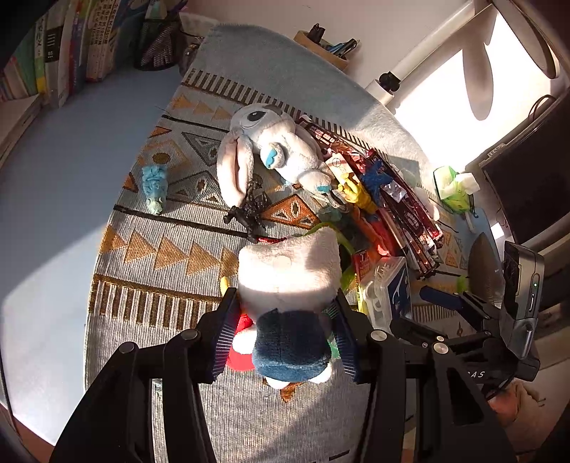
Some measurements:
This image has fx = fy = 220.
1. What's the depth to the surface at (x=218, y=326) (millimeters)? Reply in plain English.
The camera is separated from the surface at (x=218, y=326) by 83 millimetres.
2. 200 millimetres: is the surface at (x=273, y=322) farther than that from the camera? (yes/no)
no
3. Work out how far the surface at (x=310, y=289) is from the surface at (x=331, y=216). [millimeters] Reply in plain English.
The real-world distance between the surface at (x=310, y=289) and the surface at (x=331, y=216) is approximately 152 millimetres.
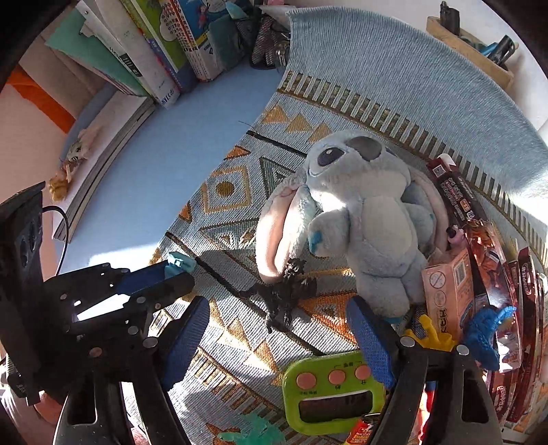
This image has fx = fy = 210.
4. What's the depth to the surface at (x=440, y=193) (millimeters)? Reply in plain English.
The camera is separated from the surface at (x=440, y=193) by 123 millimetres.
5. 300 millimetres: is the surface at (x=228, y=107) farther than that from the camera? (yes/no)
no
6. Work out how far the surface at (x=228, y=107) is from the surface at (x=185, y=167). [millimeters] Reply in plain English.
The real-world distance between the surface at (x=228, y=107) and the surface at (x=185, y=167) is approximately 90 millimetres.
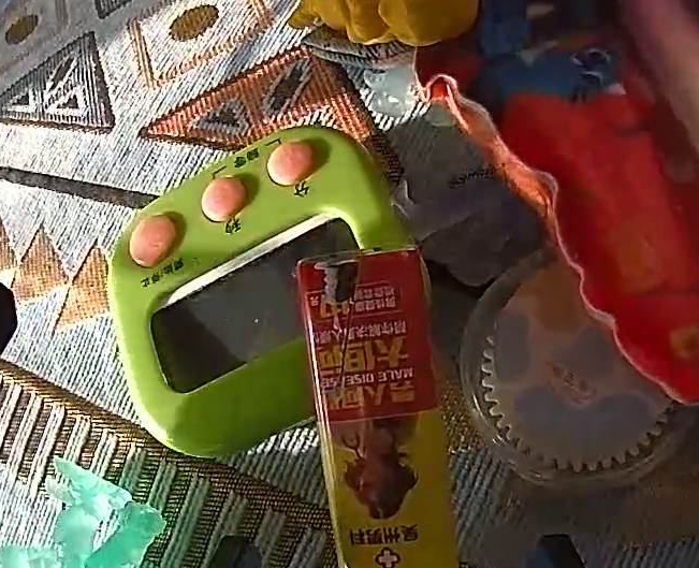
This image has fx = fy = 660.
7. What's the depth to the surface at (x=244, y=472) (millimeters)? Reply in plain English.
The camera is separated from the surface at (x=244, y=472) by 148 millimetres.
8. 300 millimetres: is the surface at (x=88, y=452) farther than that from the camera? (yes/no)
no
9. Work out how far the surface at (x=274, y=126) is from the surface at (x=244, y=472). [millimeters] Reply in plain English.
The real-world distance between the surface at (x=274, y=126) and the surface at (x=244, y=472) is approximately 92 millimetres.
